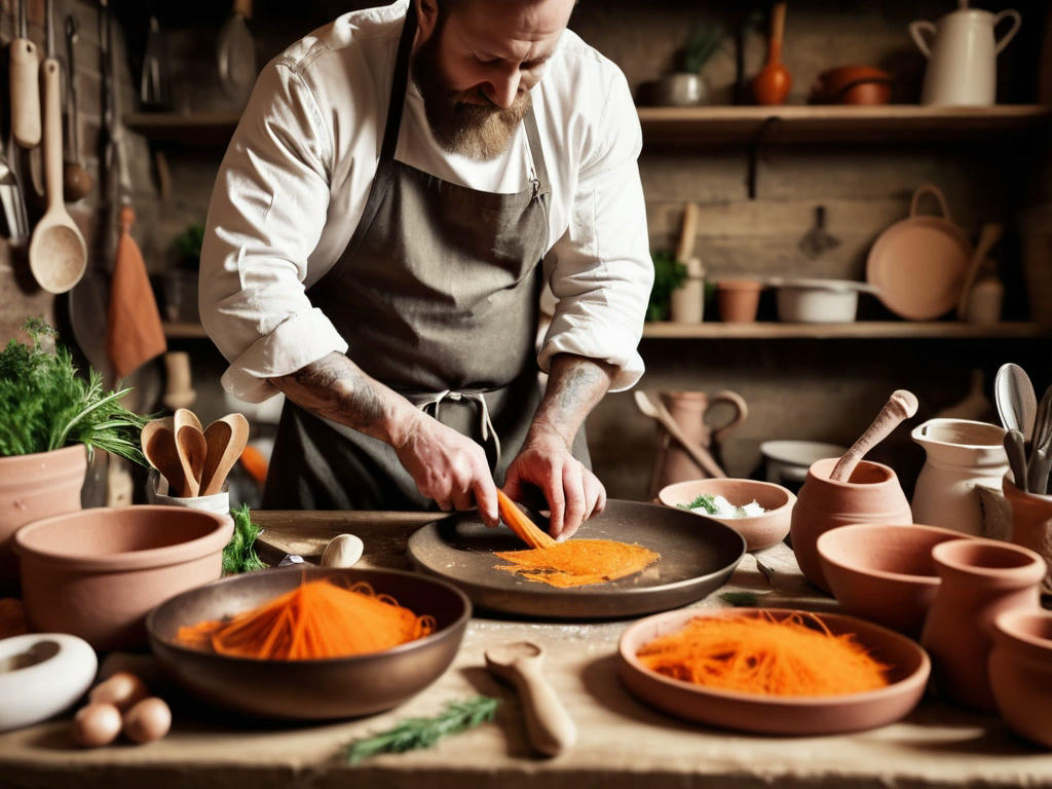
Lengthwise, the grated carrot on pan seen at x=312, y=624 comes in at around 0.23 meters.
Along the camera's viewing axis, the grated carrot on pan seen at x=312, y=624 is 1.15 meters out.
